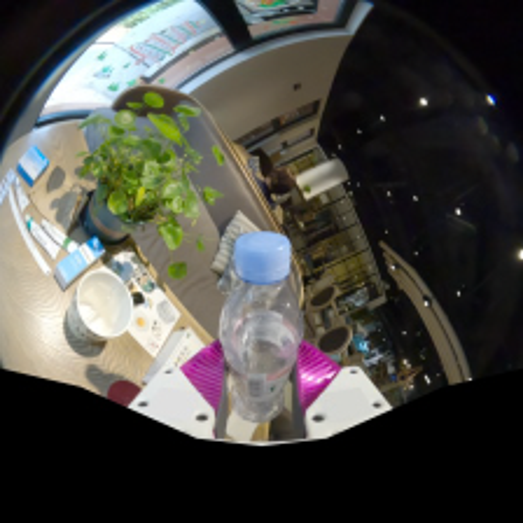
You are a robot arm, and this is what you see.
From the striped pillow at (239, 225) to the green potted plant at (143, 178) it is 99.5 centimetres.
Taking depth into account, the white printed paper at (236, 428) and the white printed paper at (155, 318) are 37.8 centimetres apart.
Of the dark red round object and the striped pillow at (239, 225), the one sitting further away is the striped pillow.
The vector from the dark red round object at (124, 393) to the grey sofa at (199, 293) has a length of 72.0 centimetres.
